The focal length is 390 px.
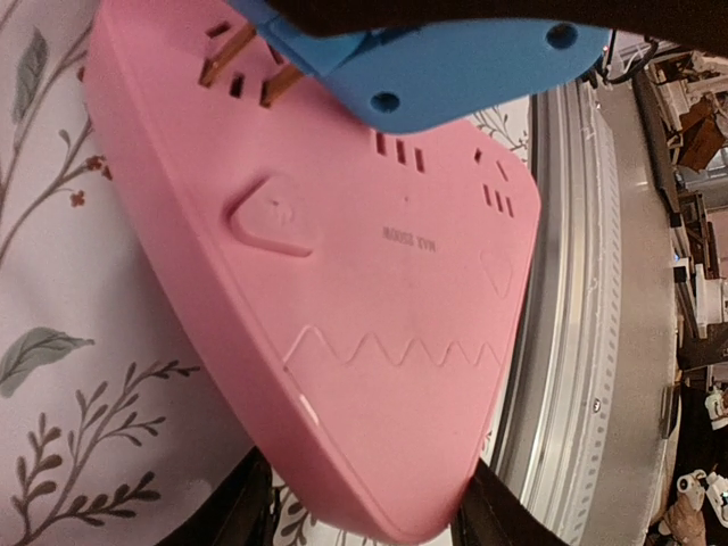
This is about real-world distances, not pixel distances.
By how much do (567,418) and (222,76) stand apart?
9.58 inches

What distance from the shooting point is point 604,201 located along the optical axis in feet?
0.914

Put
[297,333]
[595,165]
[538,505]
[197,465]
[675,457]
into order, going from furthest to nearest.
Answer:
[675,457]
[595,165]
[538,505]
[197,465]
[297,333]

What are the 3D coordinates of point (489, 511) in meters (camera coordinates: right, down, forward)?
(0.025, 0.048, 0.063)

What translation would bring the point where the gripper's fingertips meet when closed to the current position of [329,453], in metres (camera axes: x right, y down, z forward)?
(-0.005, -0.022, -0.034)

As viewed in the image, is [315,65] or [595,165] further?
[595,165]

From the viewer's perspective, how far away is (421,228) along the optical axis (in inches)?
3.36

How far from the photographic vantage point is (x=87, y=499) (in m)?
0.066

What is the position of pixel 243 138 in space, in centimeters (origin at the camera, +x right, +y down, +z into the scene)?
(-2.1, -2.3, 6.4)

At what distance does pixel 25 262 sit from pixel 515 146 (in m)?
0.217

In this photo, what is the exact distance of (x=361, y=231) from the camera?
0.243 ft

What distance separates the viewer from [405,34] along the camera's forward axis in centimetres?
5.4

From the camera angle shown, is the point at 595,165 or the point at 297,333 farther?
the point at 595,165

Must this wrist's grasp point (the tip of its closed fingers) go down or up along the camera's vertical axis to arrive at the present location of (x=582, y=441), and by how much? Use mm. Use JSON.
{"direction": "down", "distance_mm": 66}

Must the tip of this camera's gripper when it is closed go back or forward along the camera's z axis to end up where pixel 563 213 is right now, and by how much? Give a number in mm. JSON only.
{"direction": "forward", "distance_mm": 131}

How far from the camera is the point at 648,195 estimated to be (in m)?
0.440

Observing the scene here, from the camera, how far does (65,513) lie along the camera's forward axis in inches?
2.42

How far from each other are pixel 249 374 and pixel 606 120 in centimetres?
43.4

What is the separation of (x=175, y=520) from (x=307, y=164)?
9.3cm

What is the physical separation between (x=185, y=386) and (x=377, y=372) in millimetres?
51

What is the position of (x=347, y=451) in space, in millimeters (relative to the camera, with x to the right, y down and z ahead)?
(-2, 30, 59)

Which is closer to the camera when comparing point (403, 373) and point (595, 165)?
point (403, 373)

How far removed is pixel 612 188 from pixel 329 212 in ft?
1.113

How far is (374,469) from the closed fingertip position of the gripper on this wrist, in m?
0.037

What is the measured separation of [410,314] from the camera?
0.248 ft

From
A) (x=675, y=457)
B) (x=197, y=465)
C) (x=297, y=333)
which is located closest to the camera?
(x=297, y=333)

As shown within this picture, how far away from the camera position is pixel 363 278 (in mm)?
71
